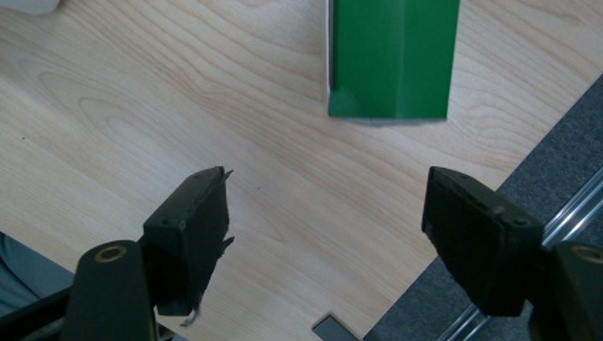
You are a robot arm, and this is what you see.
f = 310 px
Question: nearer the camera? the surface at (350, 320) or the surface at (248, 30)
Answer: The surface at (248, 30)

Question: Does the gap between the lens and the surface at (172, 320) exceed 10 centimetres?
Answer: Yes

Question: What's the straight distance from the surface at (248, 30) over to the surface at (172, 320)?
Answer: 23.1 centimetres

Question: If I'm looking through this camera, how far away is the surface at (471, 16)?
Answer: 19.4 centimetres

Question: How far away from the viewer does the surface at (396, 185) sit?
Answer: 22.1 centimetres

